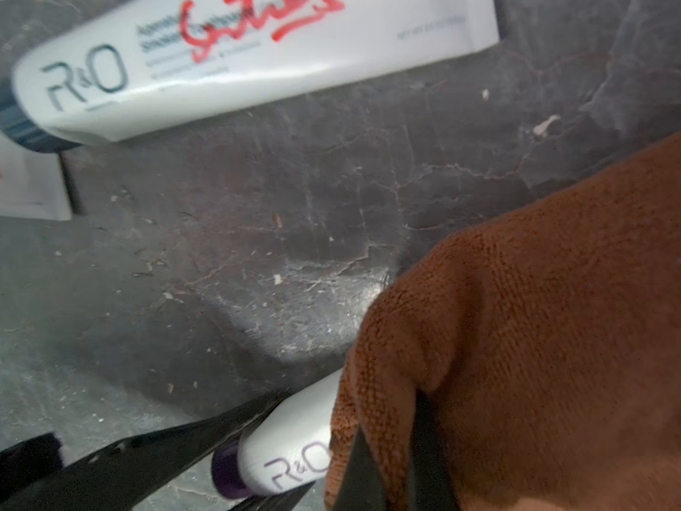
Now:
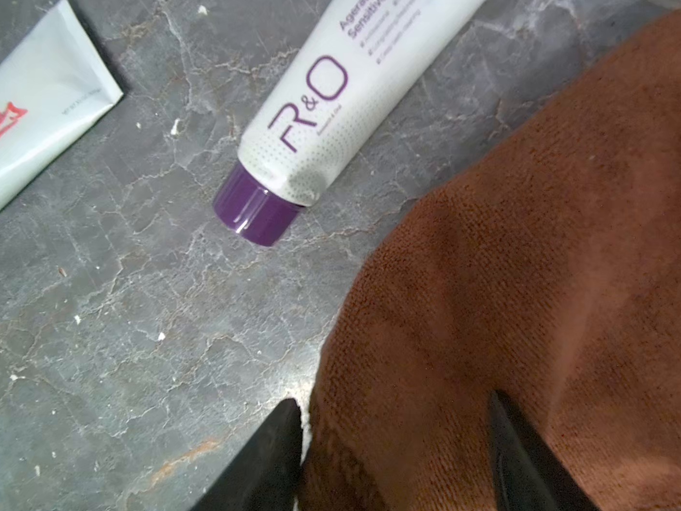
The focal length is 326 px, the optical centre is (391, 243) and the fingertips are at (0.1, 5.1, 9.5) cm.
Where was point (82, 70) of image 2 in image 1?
out of view
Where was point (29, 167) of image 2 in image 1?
[307, 89]
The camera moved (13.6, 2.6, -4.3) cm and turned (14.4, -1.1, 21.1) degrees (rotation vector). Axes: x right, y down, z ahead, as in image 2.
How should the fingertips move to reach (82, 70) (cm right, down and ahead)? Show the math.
Match in image 1: out of view, so can't triangulate
Depth by eye ≈ 14.7 cm
Right of the camera ≈ -14.0 cm
Down from the camera ≈ -7.3 cm
From the fingertips = (right, down, depth) - fingertips = (-14.0, -7.3, 14.7) - (0.1, 5.1, 9.5) = (-14.1, -12.4, 5.2) cm
Between the fingers? no
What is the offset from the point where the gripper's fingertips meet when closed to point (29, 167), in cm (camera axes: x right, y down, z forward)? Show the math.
Match in image 1: (307, 89)
Lens distortion: small
Without the rotation = (307, 89) rotated by (-14.4, 1.1, -21.1) degrees = (287, 215)
Shift in x = 287 - 29 = 258 px
Pixels from centre = 287 - 391 = -104 px
Depth = (focal length · move right - pixels from centre · move ahead) / shift = (326 · 13.6 - (-104) · (-4.3)) / 258 = (4433.6 - 447.2) / 258 = 3986.4 / 258 = 15.5 cm
Right of the camera ≈ -17.3 cm
Down from the camera ≈ -3.3 cm
From the fingertips = (right, down, depth) - fingertips = (-17.3, -3.3, 15.5) - (0.1, 5.1, 9.5) = (-17.4, -8.4, 6.0) cm
Between the fingers? no
